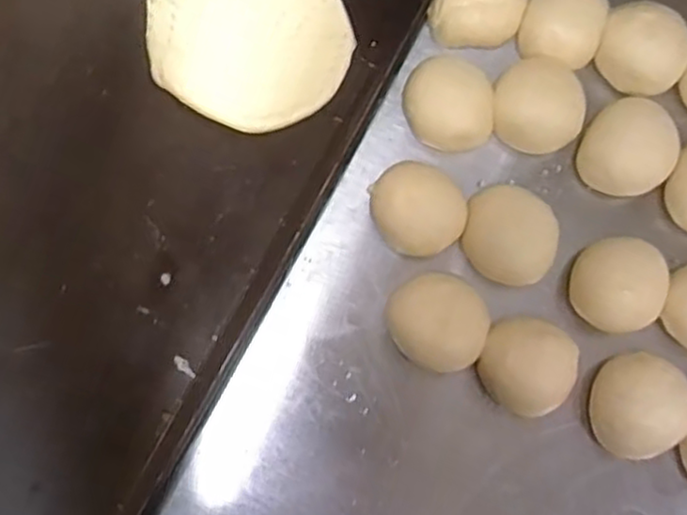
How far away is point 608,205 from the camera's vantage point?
0.526 meters

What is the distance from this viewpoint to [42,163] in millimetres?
483

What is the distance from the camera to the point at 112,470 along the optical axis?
0.451 m

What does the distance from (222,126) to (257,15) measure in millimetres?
87

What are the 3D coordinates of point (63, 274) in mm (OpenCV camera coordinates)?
(-188, 12, 471)

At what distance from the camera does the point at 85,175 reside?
19.07 inches

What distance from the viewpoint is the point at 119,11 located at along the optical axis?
1.671 feet

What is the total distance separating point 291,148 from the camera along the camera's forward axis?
1.617 feet

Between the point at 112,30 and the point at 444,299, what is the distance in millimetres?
303

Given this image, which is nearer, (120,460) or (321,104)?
(120,460)

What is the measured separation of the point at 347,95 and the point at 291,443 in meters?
0.243

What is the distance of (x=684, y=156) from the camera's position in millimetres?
483

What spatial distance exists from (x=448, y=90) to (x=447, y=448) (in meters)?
0.234

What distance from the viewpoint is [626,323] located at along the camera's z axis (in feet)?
1.530

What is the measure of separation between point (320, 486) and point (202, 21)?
33.2cm

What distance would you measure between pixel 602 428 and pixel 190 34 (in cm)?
38.5

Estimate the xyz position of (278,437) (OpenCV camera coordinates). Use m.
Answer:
(-0.043, 0.118, 0.465)

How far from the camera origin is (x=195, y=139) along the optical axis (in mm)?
493

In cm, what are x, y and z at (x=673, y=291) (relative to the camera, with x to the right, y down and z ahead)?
(21.2, 2.2, 46.4)
